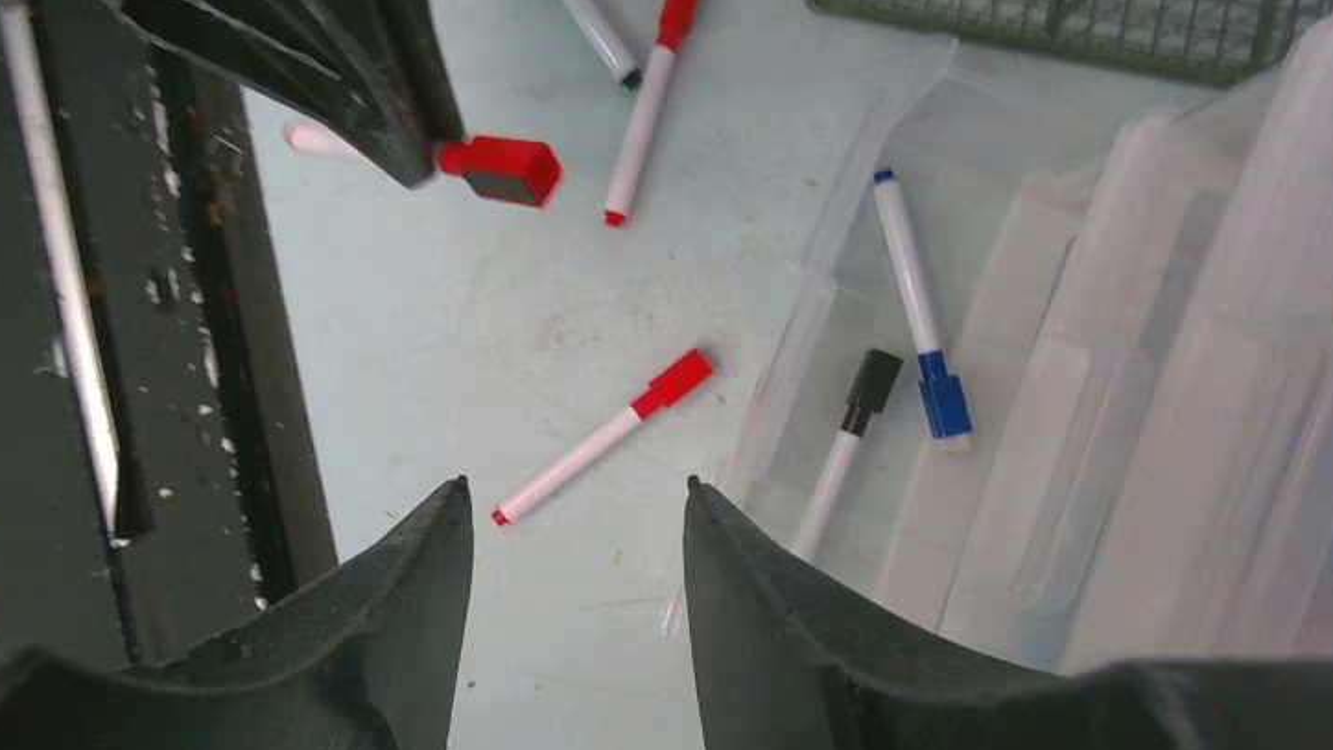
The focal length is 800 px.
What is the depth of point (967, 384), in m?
0.314
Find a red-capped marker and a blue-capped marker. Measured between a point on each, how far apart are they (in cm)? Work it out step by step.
Red-capped marker: at (690, 371), depth ≈ 31.1 cm
Blue-capped marker: at (939, 384), depth ≈ 29.8 cm
Offset in the image plane ≈ 9.2 cm
Depth offset = 31.1 − 29.8 = 1.3 cm
Total distance = √(offset in the image plane² + depth offset²) = √(9.2² + 1.3²) = 9.3 cm
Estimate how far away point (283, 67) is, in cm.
19.6
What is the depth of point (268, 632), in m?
0.081
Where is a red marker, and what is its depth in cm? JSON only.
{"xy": [511, 168], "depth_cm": 19.2}
